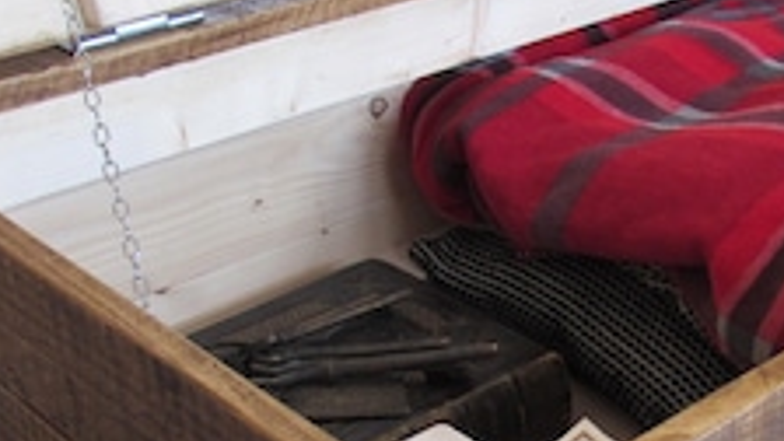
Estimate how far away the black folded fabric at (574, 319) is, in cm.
105.7
